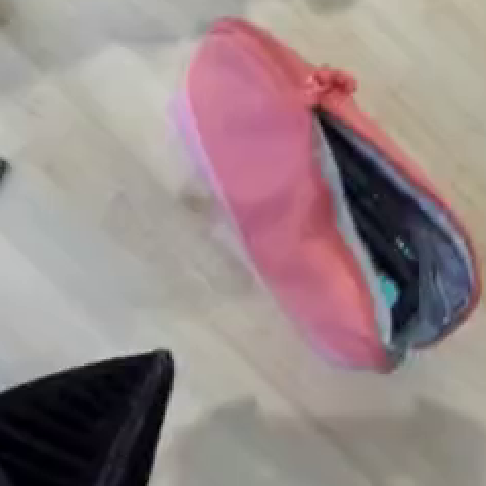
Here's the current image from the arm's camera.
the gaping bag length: 9.0 inches.
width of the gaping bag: 4.3 inches.
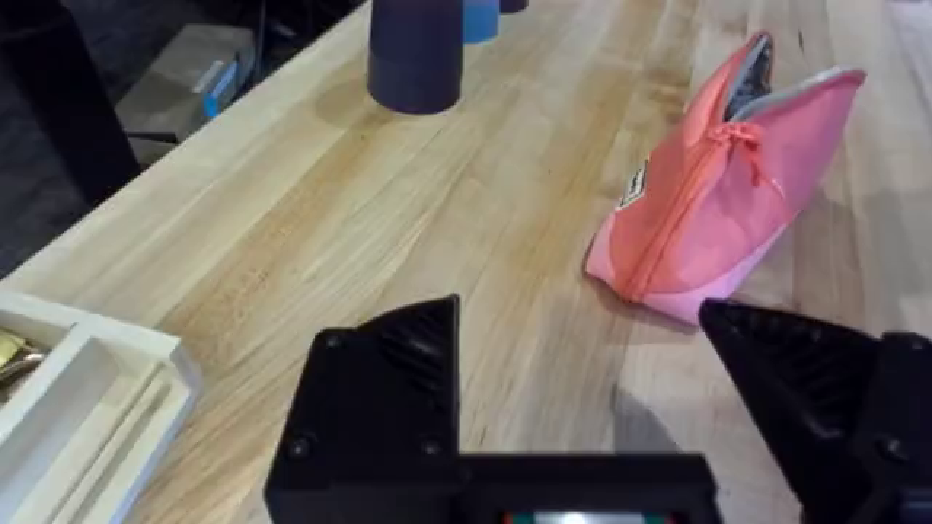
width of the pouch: 3.6 inches.
